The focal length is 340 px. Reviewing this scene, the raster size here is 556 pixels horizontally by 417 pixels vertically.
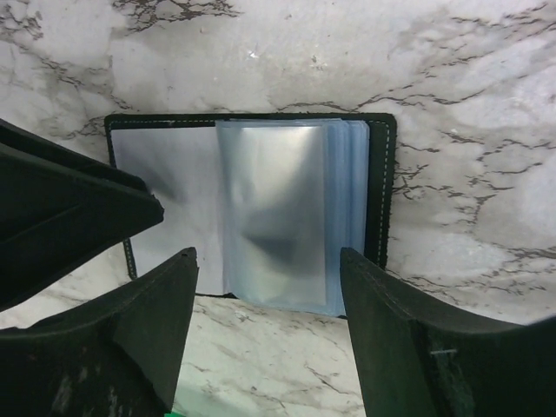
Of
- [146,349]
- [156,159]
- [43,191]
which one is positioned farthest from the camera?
[156,159]

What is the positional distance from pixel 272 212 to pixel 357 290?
0.214ft

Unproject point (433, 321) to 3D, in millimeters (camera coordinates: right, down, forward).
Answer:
(31, 22, 68)

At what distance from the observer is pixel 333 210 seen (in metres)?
0.156

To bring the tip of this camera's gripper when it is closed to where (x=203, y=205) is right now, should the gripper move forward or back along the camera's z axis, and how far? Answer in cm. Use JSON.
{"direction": "forward", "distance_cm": 4.3}

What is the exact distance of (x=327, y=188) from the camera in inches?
6.04

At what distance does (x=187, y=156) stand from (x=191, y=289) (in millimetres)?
80

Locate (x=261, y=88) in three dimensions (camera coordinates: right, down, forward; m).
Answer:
(-0.009, -0.058, 0.160)

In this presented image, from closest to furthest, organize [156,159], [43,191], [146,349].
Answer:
[146,349]
[43,191]
[156,159]

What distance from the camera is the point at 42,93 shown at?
20.5 cm

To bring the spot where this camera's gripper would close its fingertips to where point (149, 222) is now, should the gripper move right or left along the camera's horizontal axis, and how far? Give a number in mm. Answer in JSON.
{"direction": "left", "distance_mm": 58}

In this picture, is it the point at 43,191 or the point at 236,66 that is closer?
the point at 43,191

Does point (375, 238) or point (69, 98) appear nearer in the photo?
point (375, 238)

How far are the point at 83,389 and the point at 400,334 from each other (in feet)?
0.212

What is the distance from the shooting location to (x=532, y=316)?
0.152 metres

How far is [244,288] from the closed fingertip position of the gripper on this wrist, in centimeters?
4.8

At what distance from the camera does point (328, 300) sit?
6.80 inches

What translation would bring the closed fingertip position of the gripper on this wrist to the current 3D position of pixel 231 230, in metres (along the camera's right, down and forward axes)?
(-0.021, -0.009, 0.034)

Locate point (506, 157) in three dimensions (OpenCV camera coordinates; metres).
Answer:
(0.091, -0.022, 0.137)

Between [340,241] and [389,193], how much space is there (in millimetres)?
31

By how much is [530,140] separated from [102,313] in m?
0.159

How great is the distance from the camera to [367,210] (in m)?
0.159

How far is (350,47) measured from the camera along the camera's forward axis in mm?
143

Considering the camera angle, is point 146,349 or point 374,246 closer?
point 146,349

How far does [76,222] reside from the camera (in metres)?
0.144

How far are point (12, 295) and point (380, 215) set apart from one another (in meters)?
0.156

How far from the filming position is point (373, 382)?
0.314 ft
